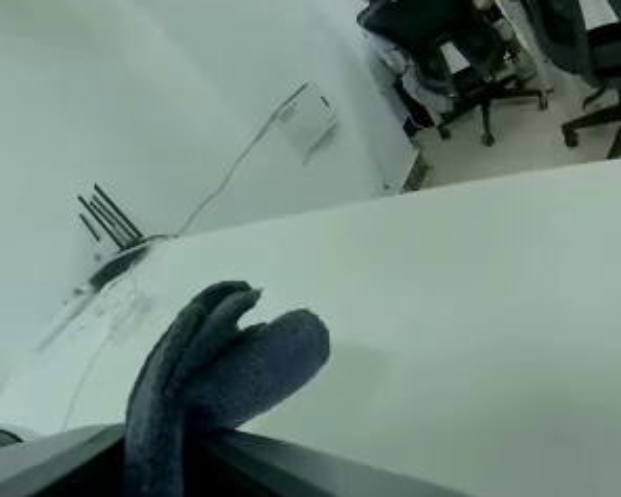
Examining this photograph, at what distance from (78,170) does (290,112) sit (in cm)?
78.5

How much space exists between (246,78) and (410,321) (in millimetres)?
1129

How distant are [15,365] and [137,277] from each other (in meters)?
0.582

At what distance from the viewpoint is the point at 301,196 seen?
1.189 metres

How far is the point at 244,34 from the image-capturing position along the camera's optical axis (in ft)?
3.591

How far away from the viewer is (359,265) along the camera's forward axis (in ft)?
0.782

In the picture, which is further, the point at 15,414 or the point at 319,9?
the point at 319,9

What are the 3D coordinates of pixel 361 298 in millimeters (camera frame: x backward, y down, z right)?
(-209, 31, 32)

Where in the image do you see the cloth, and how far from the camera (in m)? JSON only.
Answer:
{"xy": [187, 418], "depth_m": 0.079}

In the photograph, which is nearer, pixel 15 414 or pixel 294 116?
pixel 15 414

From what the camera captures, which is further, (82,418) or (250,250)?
(250,250)

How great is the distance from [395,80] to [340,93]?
0.992 m

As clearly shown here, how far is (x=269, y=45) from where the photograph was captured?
3.839ft

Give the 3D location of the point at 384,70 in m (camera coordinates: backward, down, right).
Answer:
(-2.120, -1.149, 0.556)

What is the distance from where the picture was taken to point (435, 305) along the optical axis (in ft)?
0.576

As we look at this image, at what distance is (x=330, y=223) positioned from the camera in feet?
1.019

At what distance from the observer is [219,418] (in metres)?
0.086

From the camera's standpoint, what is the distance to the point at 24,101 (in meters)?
0.683
